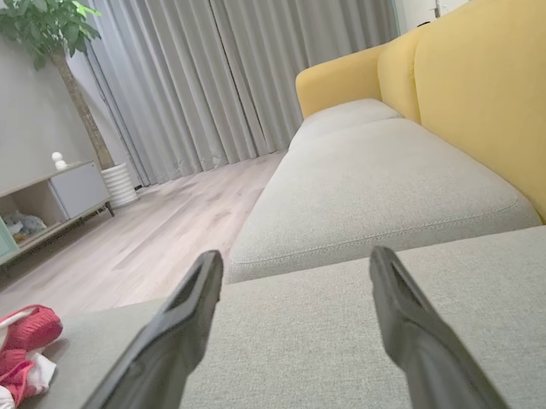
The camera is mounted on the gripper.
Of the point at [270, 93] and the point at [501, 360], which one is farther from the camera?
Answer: The point at [270, 93].
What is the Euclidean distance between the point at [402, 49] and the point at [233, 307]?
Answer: 1568 mm.
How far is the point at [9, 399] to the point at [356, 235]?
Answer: 496 mm.
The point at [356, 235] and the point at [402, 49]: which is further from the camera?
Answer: The point at [402, 49].
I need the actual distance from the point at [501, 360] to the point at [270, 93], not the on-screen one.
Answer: 3653 mm.
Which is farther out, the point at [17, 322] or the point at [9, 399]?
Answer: The point at [17, 322].
